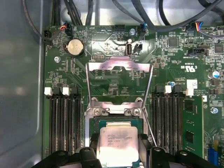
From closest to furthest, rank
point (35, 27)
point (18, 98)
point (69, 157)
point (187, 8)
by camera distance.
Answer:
point (69, 157) → point (18, 98) → point (35, 27) → point (187, 8)

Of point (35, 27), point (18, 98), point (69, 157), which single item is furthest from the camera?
point (35, 27)

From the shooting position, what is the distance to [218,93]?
0.170 m

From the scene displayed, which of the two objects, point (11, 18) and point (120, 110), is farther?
point (120, 110)

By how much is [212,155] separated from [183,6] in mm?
196

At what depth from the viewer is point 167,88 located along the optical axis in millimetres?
153

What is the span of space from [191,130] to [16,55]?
19.0 cm

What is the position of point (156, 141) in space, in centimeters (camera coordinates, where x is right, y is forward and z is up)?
(5.4, 16.6, -6.8)

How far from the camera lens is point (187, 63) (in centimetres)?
17.3

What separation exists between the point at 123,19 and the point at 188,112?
14.4 cm

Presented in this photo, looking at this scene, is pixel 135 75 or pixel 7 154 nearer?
pixel 7 154

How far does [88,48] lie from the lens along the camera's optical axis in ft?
0.574

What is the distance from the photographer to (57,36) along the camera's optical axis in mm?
176

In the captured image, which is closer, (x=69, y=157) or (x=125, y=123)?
(x=69, y=157)

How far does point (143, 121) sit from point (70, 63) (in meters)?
0.115

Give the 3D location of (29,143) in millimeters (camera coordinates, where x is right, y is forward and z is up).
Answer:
(-87, 147, -62)

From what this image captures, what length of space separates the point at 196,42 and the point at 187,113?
3.58 inches

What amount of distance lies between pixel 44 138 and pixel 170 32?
20.4 cm

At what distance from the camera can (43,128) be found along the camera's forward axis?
16.9cm

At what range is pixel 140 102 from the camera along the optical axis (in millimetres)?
168

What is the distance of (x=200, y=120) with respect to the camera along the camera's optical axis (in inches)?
5.44

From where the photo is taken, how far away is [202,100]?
0.137 m

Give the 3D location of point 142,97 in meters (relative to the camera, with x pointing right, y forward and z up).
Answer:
(0.038, 0.171, -0.015)
